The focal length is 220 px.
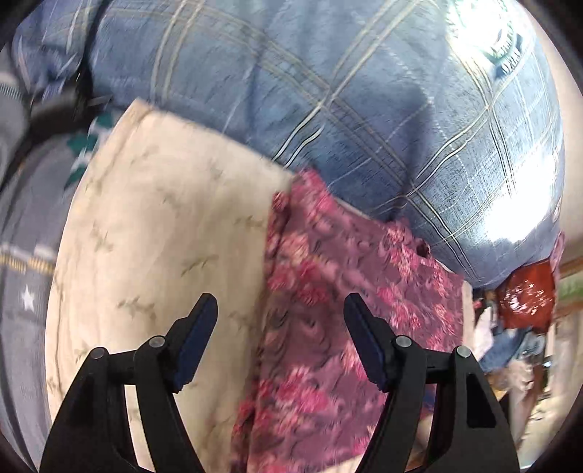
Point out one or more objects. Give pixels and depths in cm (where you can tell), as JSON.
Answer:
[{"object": "cream cloth", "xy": [157, 233], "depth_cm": 14.9}, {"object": "shiny red bag", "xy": [527, 295]}, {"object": "blue plaid bedcover", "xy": [346, 102], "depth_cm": 18.0}, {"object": "grey starred fabric", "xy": [26, 291]}]

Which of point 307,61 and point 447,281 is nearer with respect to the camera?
point 307,61

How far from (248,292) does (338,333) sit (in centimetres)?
8.5

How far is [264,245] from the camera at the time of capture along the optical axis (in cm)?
19.3

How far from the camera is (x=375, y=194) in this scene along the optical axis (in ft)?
0.91

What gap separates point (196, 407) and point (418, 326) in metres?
0.32

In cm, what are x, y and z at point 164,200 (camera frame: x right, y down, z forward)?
(-9.3, -3.0, 15.8)

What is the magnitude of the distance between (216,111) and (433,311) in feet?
1.45

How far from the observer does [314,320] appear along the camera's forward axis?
17.6 centimetres

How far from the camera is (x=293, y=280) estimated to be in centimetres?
18.1

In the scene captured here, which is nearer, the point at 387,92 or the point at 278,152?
the point at 387,92

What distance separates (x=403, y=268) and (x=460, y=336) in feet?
1.02

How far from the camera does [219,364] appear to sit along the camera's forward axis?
0.14 meters

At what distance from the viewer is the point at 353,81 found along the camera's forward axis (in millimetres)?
162

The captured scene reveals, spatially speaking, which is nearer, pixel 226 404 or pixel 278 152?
pixel 226 404

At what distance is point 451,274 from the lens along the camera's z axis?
0.41 metres

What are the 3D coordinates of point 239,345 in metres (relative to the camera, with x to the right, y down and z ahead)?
(-0.033, 0.081, 0.155)

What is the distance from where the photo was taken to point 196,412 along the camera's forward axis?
120mm
